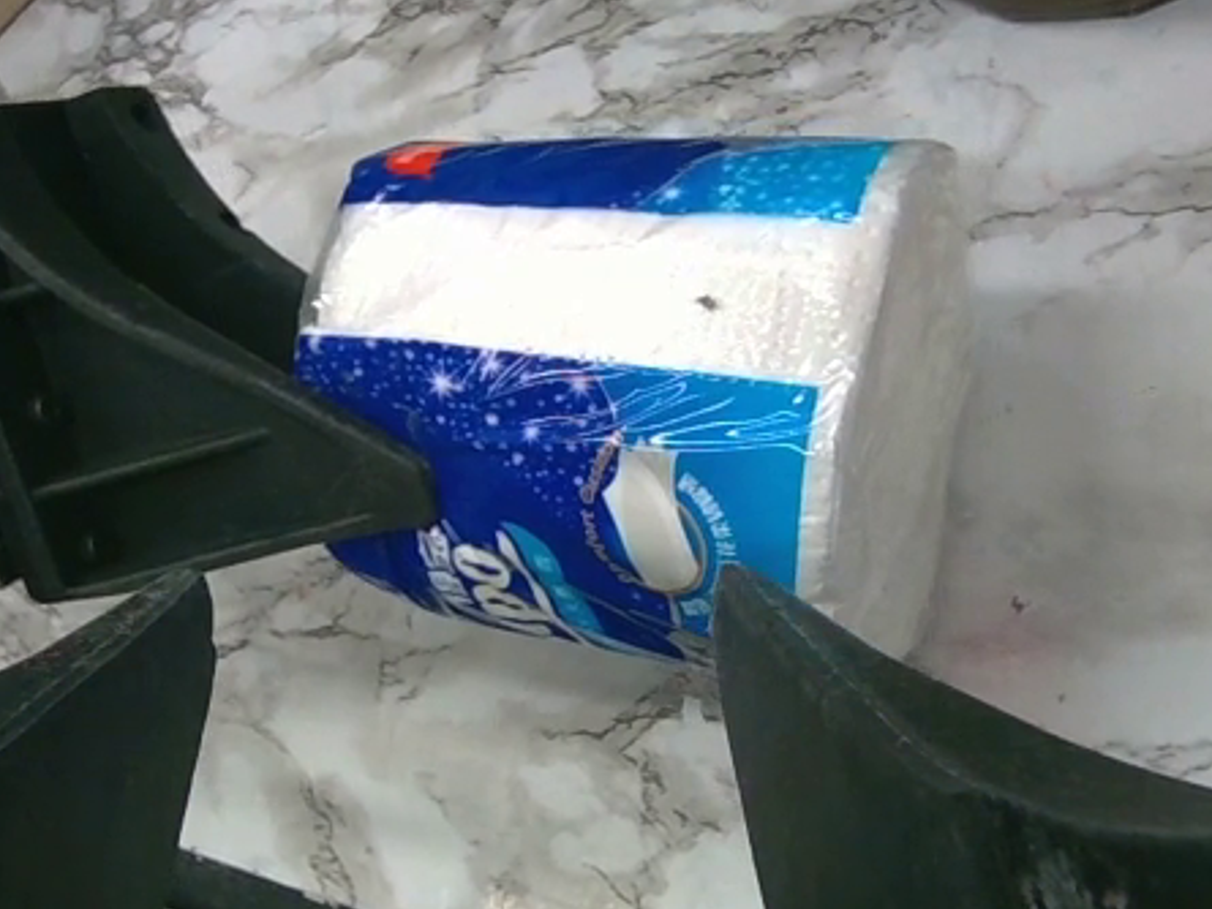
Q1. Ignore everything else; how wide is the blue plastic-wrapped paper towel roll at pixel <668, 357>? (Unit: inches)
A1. about 5 in

